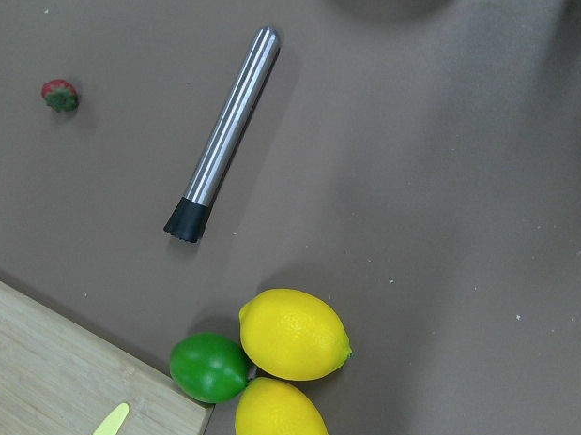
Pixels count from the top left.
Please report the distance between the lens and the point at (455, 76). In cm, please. Roughly 36.0 centimeters.
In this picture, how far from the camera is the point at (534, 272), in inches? Somewhere near 13.1 inches.
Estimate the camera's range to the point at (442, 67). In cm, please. Looks like 36.4 centimeters.
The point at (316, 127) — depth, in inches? About 15.3 inches.
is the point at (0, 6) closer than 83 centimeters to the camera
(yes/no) Yes.
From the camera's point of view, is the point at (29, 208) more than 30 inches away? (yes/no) No.
